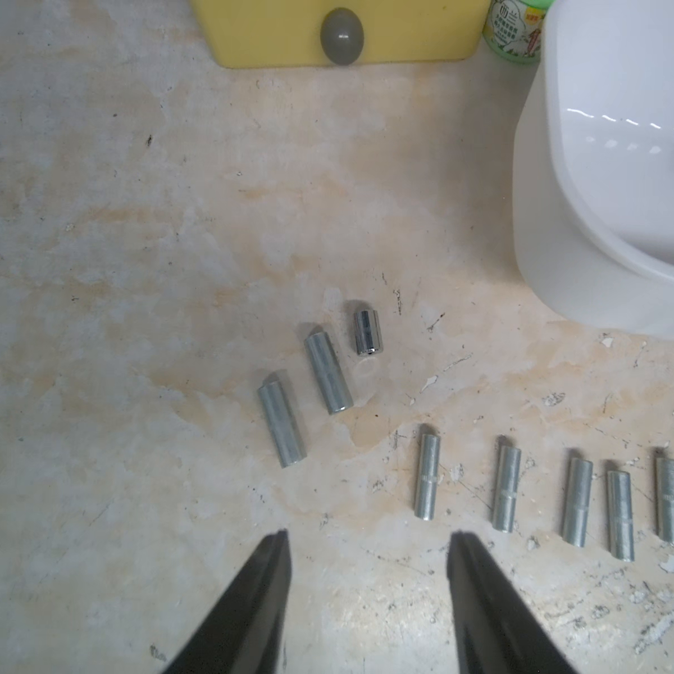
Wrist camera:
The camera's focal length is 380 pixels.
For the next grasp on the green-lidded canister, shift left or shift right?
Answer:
right
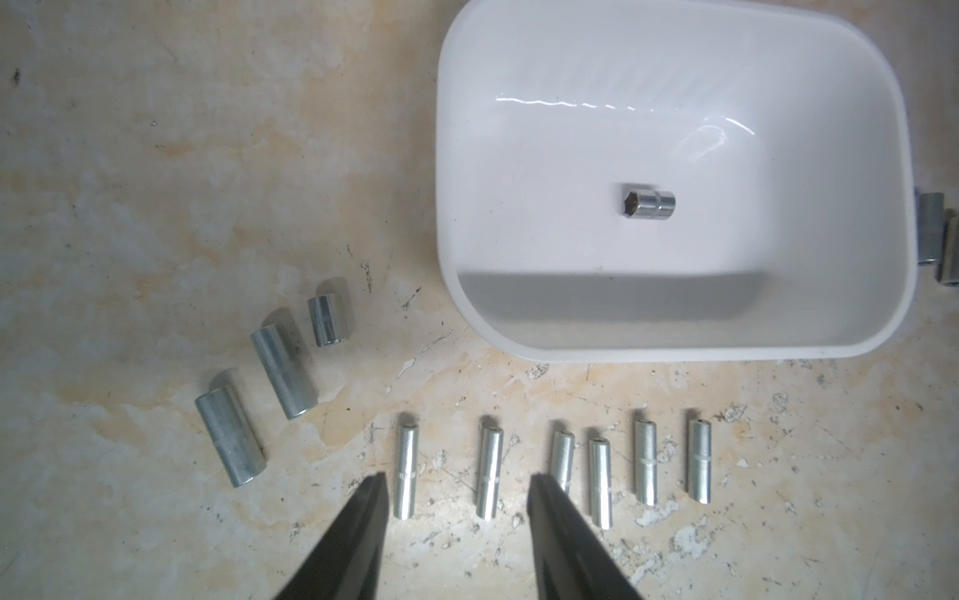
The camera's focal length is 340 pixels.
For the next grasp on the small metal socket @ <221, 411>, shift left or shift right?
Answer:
left
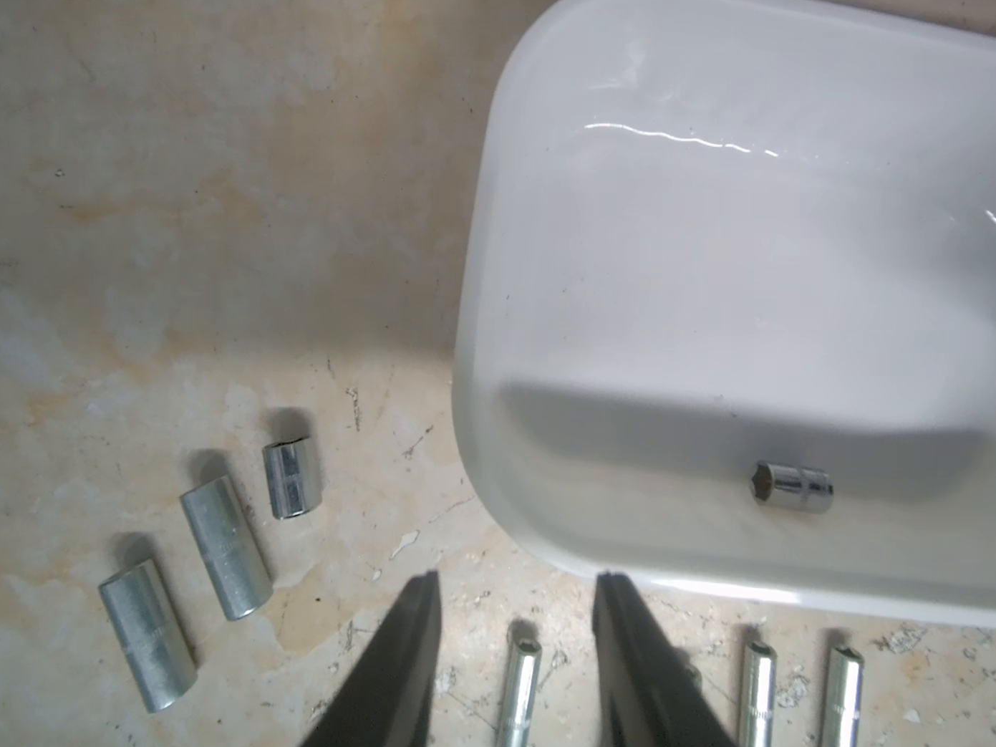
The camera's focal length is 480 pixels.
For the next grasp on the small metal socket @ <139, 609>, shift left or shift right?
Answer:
left
